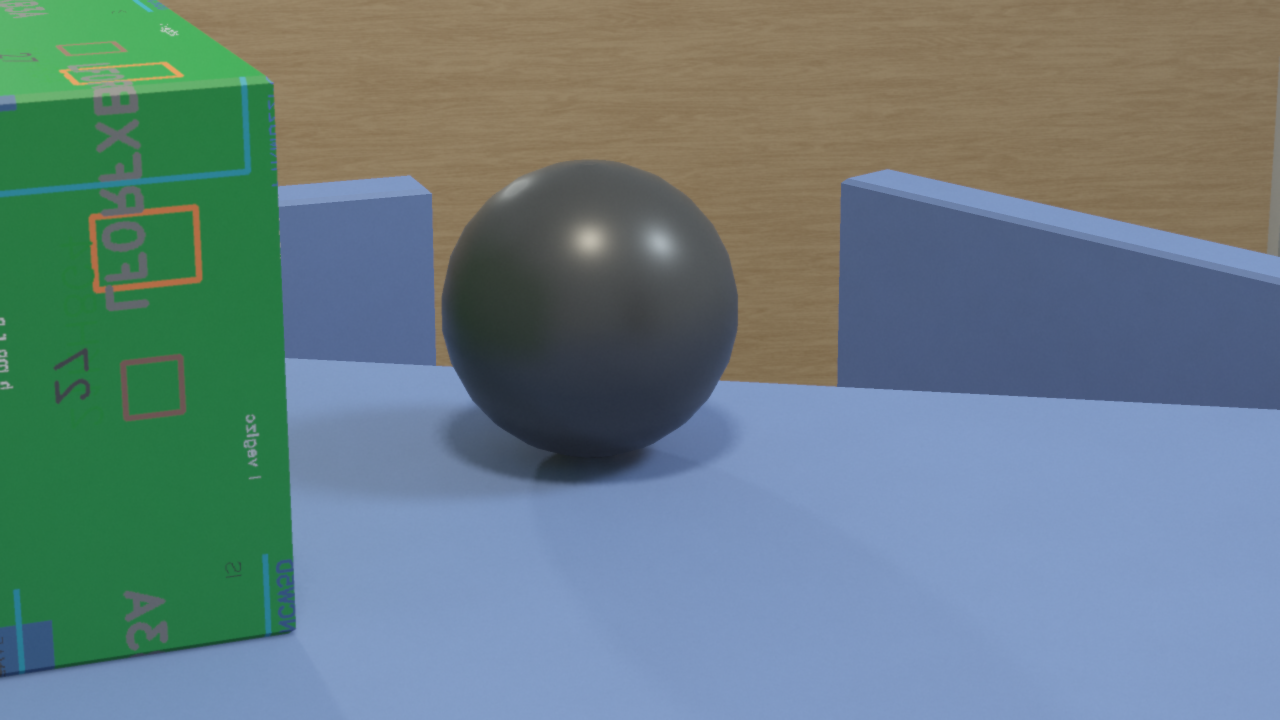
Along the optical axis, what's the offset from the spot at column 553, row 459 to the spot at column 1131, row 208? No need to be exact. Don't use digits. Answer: four hundred twenty-one centimetres
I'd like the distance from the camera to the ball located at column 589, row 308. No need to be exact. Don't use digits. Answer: thirty-eight centimetres
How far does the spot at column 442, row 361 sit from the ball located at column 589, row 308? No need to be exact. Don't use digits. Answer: four hundred fifteen centimetres
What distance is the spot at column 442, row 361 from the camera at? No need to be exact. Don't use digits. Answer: four hundred fifty-two centimetres
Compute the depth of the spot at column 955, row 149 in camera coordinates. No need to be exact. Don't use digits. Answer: four hundred fifty-five centimetres
